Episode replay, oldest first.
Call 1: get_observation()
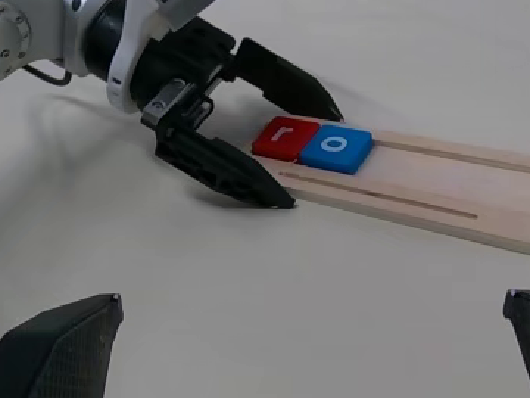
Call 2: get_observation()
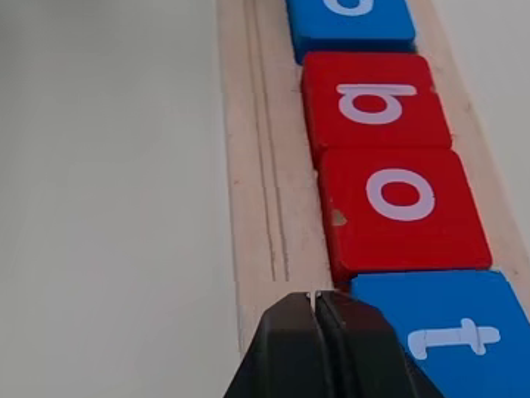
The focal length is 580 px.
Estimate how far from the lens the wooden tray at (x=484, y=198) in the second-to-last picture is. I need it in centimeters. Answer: 29.1
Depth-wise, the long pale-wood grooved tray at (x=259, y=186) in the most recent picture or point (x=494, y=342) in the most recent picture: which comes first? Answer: point (x=494, y=342) in the most recent picture
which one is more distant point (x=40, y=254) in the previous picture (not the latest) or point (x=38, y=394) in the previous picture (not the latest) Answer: point (x=40, y=254) in the previous picture (not the latest)
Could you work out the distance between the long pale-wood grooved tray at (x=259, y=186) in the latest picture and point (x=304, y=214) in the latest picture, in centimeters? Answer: 1.2
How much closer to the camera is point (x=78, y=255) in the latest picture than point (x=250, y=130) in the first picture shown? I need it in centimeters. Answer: 24.5
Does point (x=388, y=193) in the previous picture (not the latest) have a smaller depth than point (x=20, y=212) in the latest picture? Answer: no
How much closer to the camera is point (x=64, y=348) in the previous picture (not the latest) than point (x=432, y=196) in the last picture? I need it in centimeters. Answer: 5.0
